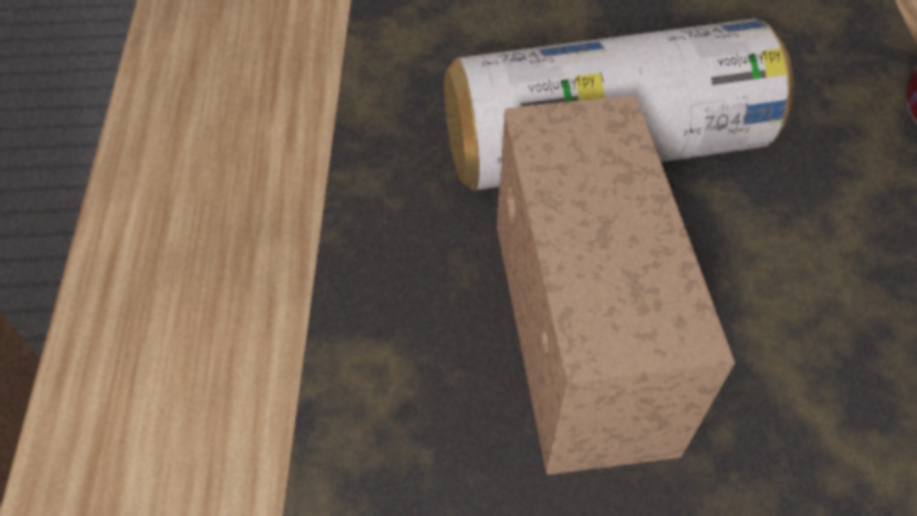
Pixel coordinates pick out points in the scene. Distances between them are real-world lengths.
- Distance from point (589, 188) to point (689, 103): 0.083 m
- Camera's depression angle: 54°
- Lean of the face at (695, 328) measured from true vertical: 90°
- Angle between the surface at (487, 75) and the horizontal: 3°
